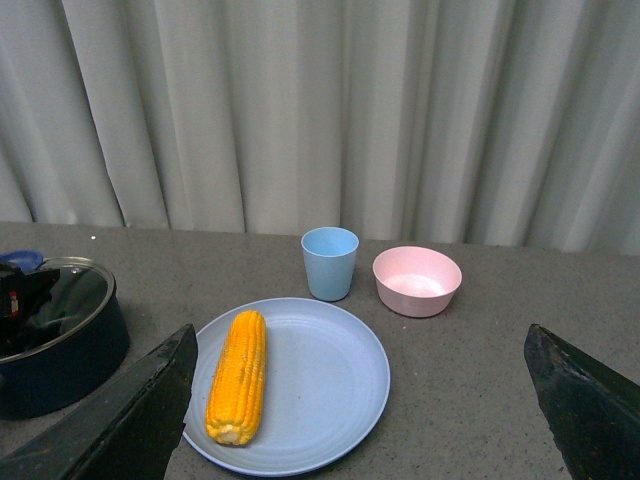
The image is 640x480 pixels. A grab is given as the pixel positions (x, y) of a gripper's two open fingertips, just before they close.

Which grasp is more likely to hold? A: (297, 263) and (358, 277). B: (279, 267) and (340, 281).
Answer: A

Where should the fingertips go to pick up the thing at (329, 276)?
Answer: [[297, 268], [360, 272]]

